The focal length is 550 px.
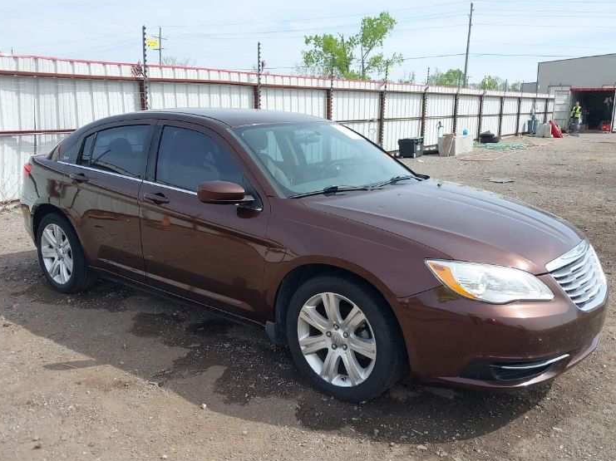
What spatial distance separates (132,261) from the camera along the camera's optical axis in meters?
4.34

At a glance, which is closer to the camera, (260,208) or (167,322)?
(260,208)

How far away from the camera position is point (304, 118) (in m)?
4.51

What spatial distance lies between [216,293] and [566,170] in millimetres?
14413

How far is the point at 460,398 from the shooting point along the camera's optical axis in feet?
11.0

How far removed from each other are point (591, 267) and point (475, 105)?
24.9 metres

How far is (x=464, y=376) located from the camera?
287cm

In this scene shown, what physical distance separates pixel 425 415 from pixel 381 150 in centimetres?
236

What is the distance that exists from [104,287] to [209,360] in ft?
6.48

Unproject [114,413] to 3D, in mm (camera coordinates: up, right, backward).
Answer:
(-1071, -1134, -3211)

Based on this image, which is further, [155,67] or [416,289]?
[155,67]

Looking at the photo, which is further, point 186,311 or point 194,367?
point 186,311

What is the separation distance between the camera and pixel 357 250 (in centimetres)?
304

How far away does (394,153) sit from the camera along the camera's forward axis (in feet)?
65.1

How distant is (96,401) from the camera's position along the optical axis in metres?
3.33

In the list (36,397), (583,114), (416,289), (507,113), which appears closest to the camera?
(416,289)

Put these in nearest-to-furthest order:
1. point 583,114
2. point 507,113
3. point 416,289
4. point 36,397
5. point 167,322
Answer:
point 416,289
point 36,397
point 167,322
point 507,113
point 583,114

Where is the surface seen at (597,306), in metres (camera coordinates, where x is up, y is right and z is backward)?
(-0.44, 1.66, -3.11)

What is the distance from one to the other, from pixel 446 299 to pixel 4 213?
27.4 feet

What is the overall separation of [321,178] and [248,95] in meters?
10.1

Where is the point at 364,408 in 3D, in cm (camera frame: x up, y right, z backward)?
(-105, 34, -323)

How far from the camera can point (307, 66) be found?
68.3 m

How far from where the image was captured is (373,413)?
318cm
